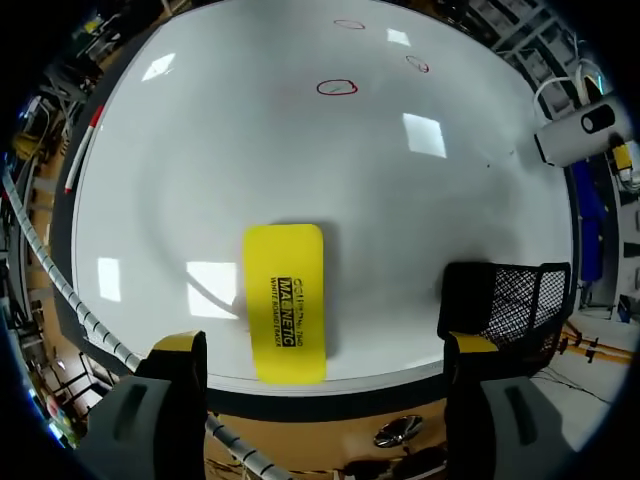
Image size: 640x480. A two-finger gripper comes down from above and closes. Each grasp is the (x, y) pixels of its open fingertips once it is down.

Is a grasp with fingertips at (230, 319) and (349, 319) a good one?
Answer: Yes

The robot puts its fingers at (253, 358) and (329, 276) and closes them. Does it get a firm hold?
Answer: No

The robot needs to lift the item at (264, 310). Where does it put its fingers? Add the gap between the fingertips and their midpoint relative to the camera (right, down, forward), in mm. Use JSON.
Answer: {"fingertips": [[240, 306], [336, 303]], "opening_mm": 69, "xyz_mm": [-27, 43, 143]}

